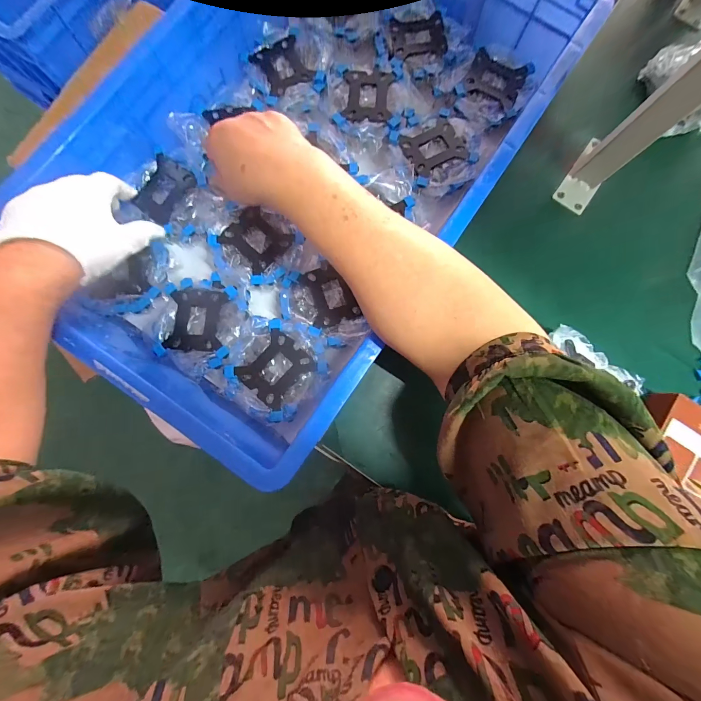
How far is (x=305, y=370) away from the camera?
36.5cm

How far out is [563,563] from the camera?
0.164m

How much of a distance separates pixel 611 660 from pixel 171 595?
0.947ft

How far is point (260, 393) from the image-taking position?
360mm

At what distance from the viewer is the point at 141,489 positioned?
3.521 ft

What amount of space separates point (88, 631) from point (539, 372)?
328 millimetres

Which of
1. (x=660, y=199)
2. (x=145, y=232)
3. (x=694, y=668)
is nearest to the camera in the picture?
(x=694, y=668)

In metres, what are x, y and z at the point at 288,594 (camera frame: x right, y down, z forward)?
(-0.047, 0.187, 0.242)

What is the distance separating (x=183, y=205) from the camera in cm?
39.0

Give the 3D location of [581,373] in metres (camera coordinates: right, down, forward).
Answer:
(0.137, 0.014, 0.188)

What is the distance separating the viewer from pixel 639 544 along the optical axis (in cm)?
14.6

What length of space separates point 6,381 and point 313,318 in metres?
0.264

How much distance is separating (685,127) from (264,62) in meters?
0.531

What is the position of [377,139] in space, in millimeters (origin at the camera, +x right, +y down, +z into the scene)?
(36, -279, 418)

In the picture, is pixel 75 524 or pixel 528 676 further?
pixel 75 524

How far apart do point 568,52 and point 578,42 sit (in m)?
0.021

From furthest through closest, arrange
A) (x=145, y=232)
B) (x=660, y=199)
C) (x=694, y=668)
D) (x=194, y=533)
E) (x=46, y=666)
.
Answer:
1. (x=194, y=533)
2. (x=660, y=199)
3. (x=145, y=232)
4. (x=46, y=666)
5. (x=694, y=668)

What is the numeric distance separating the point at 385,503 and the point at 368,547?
0.129 ft

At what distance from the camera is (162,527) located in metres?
1.085

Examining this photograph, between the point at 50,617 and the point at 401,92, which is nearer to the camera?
the point at 50,617

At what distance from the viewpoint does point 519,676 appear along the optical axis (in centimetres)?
15.3

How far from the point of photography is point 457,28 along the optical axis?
43.6cm

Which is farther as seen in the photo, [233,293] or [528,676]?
[233,293]
